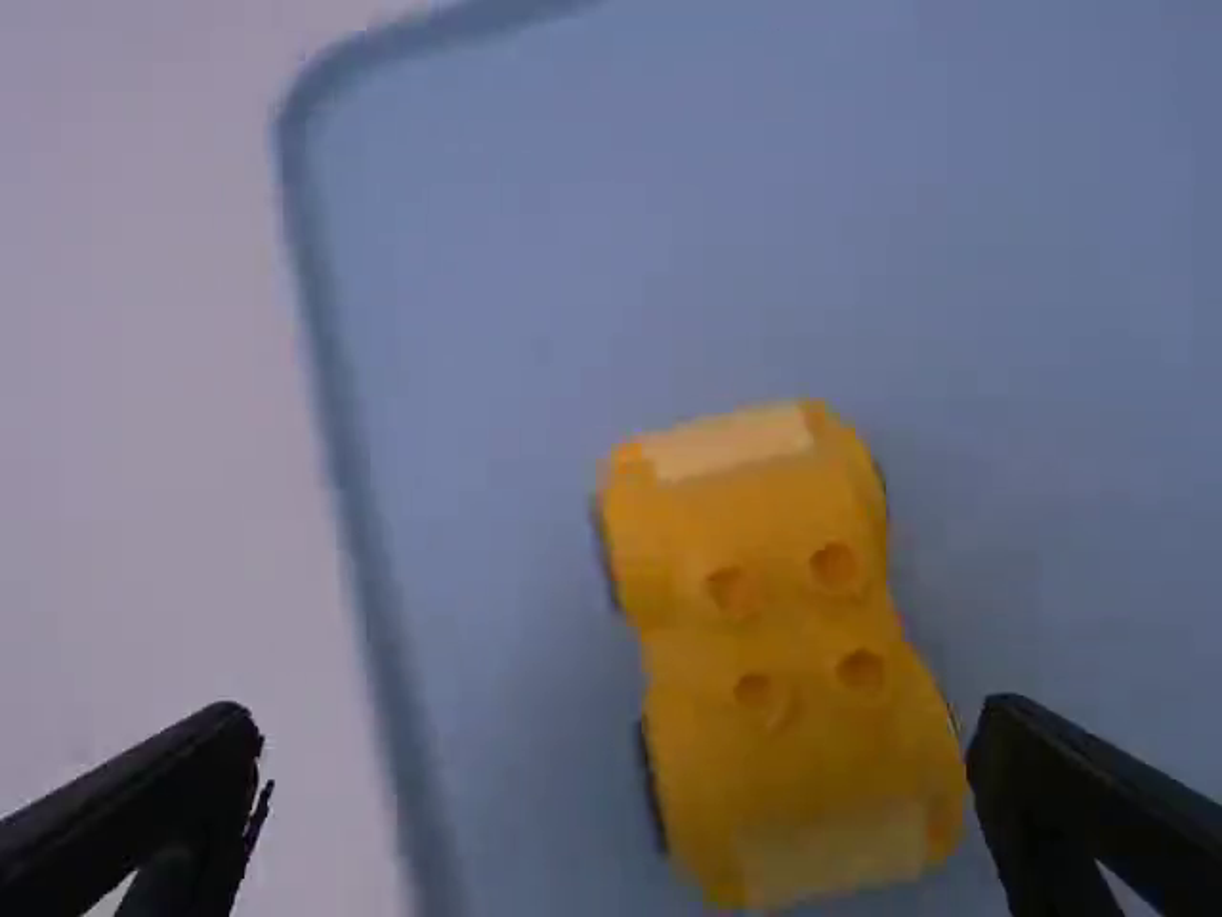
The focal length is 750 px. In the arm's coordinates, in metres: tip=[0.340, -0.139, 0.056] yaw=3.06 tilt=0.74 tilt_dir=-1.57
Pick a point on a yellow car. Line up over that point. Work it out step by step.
Yellow car: at (783, 652)
Spot straight below the gripper: (647, 716)
Offset right in the image ~ 0.025 m
Offset up in the image ~ 0.012 m
Image right, in the arm's axes = (cos(yaw), sin(yaw)) = (cos(3.06), sin(3.06)) = (-0.997, 0.082)
Image up, in the arm's axes = (-sin(yaw), cos(yaw)) = (-0.082, -0.997)
Move = offset right * image right + offset up * image up = 0.025 * (-0.997, 0.082) + 0.012 * (-0.082, -0.997) = (-0.026, -0.010) m
New position = tip + move = (0.340, -0.139) + (-0.026, -0.010) = (0.314, -0.149) m
Distance to move = sqrt((-0.026)**2 + (-0.010)**2) = 0.028 m
Lined up before the move (within 0.02 m)? 0.028 >= 0.02, so no
